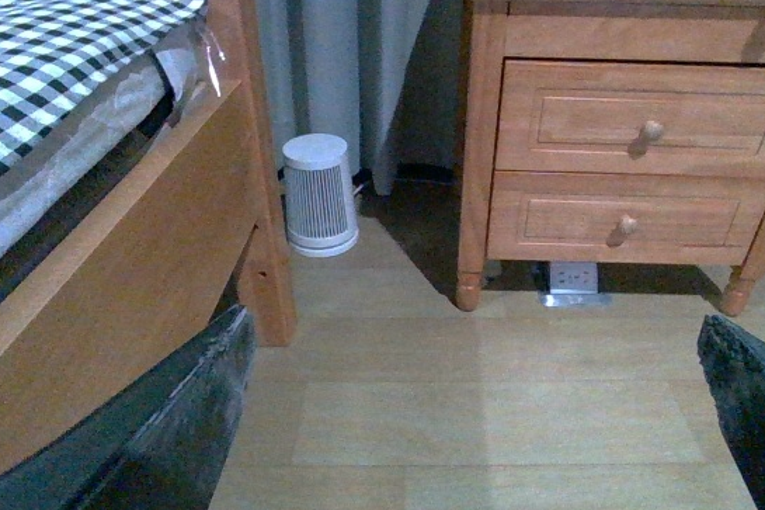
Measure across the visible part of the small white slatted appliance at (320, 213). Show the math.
Real size ≈ 23.1 cm
Opposite edges: (312, 134), (325, 257)
Apparent size = sqrt((325 - 312)^2 + (257 - 134)^2) = 124 px
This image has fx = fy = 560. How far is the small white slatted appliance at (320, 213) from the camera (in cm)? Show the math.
Depth = focal length * real size / apparent size = 560 * 23.1 / 124 = 104.3 cm
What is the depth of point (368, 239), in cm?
109.1
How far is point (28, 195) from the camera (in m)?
0.315
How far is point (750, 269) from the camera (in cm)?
84.0
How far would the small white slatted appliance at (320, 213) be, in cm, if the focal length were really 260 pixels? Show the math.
Depth = focal length * real size / apparent size = 260 * 23.1 / 124 = 48.4 cm
